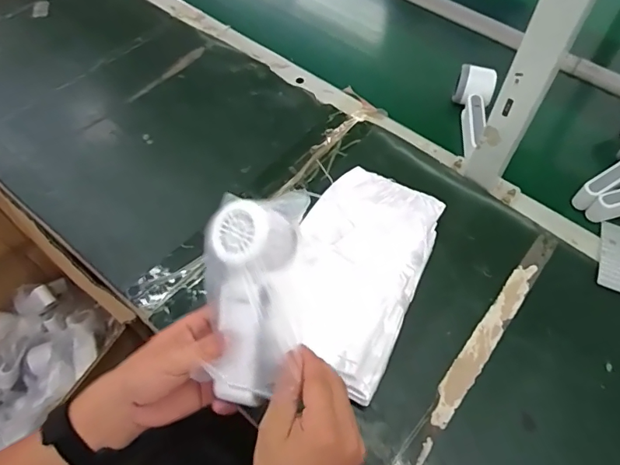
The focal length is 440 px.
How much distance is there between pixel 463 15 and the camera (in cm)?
87.9

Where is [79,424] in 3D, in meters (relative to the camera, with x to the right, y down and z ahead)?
(-0.192, 0.160, 0.383)

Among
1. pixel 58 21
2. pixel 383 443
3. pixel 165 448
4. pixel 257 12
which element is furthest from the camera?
pixel 257 12

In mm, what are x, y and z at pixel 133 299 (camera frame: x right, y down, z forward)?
(-205, 78, 530)

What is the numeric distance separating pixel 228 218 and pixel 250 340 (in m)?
0.10

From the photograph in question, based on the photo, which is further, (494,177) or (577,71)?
(577,71)

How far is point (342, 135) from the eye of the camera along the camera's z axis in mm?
646

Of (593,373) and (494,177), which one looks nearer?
(593,373)

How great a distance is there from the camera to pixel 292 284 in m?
0.47

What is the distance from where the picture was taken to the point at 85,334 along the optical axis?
87.2cm

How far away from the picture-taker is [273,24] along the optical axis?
229.9cm

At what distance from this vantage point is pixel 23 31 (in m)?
0.81

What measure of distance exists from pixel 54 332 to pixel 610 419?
0.93 meters

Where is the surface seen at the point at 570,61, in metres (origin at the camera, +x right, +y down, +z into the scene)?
(0.447, -0.293, 0.737)

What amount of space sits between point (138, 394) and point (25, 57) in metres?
0.67

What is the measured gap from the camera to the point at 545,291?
51.8 cm

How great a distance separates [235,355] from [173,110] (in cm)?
46.0

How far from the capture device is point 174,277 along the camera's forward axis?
1.778 feet

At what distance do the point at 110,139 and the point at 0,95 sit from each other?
204mm

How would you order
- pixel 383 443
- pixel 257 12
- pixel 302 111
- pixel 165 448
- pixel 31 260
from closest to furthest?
pixel 383 443
pixel 165 448
pixel 302 111
pixel 31 260
pixel 257 12

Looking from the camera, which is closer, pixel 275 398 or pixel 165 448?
pixel 275 398

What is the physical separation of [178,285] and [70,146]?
296 mm

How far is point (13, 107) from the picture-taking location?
696 mm
